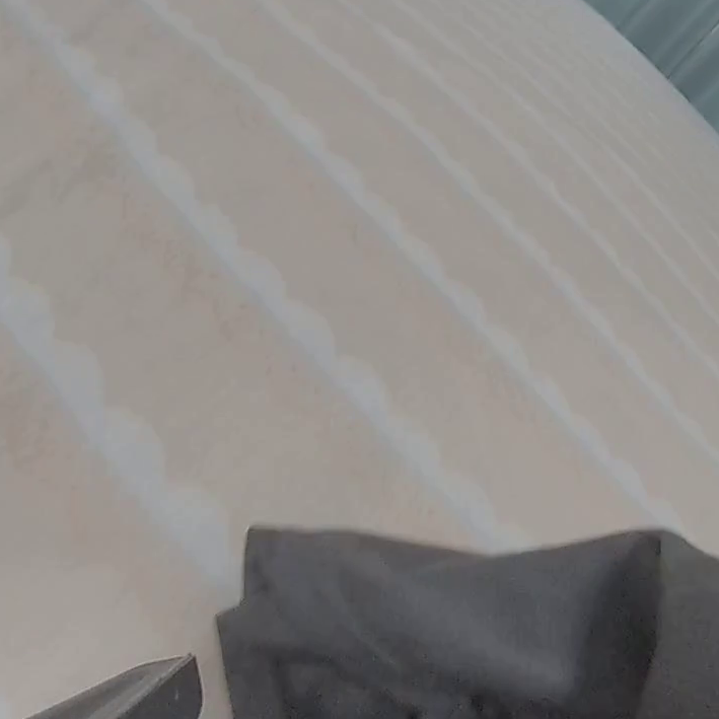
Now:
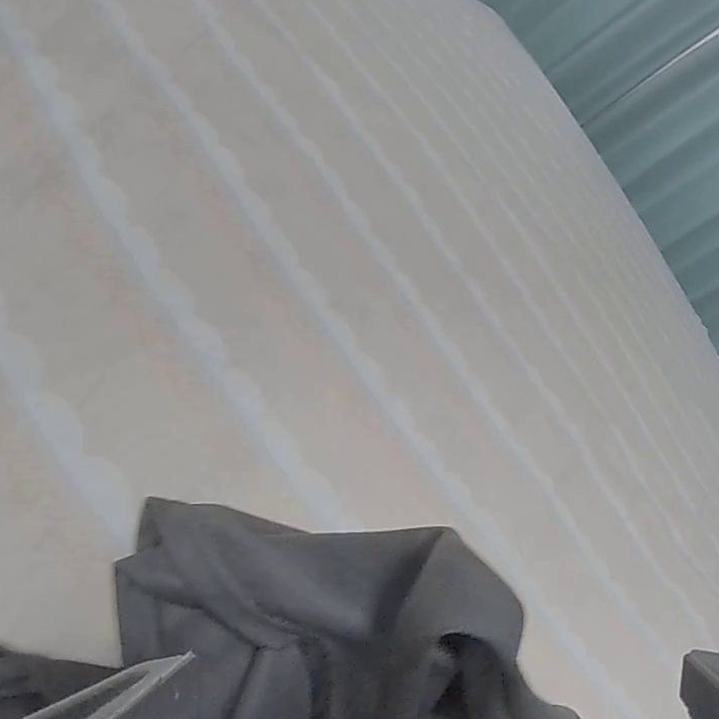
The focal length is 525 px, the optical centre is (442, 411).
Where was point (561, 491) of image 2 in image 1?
out of view
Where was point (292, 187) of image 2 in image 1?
[384, 149]
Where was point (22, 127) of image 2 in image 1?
[63, 117]
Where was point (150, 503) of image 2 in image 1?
[254, 535]
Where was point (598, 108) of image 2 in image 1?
[681, 55]
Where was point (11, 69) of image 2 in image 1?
[46, 63]
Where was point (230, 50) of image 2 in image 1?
[290, 22]
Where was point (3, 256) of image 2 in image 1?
[49, 253]
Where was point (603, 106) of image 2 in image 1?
[686, 54]
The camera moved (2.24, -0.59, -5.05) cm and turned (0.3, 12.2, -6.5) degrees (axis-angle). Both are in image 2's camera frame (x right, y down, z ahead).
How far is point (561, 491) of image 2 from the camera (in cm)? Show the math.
Match in image 1: out of view, so can't triangulate
Estimated depth ≈ 38.5 cm
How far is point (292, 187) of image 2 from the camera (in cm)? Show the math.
Match in image 1: (384, 149)
Lens distortion: too large to triangulate
Estimated depth ≈ 30.3 cm
